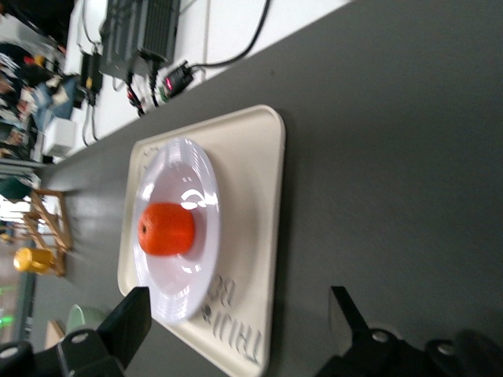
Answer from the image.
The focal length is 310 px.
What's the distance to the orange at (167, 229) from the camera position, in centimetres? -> about 35.5 centimetres
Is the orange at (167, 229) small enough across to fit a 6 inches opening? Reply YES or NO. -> YES
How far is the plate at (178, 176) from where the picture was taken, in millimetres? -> about 427 millimetres
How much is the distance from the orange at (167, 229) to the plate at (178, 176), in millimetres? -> about 97 millimetres
